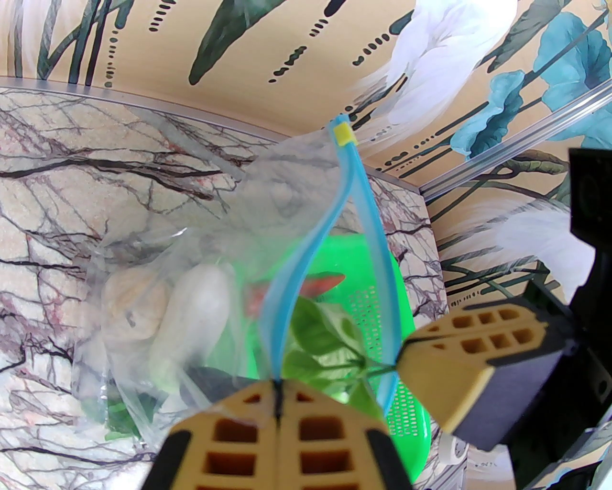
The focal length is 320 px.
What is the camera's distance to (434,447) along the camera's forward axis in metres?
0.497

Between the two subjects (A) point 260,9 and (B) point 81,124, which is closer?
(A) point 260,9

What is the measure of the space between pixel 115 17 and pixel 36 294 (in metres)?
0.323

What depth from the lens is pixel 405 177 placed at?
2.460 ft

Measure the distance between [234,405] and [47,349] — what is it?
0.904ft

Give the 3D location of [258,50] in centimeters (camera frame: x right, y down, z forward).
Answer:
(-2.6, -24.4, 37.0)

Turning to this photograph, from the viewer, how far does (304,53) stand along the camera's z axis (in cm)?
38.0

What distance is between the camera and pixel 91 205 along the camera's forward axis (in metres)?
0.308

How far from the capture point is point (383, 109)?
1.652 ft

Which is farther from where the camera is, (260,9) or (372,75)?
(372,75)

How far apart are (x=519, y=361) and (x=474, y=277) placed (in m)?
0.734

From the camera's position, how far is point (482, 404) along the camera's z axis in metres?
0.083

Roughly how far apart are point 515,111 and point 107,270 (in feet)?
2.545

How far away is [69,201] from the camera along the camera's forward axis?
294mm

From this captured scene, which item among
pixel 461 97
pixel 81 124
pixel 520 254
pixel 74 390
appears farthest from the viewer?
pixel 520 254

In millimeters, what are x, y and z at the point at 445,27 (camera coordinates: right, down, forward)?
(237, -294, 323)

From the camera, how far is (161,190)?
367 mm

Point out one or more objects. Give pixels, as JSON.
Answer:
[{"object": "zip-top bag", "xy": [158, 268]}, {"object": "yellow slider", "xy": [343, 134]}, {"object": "zipper", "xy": [378, 248]}]
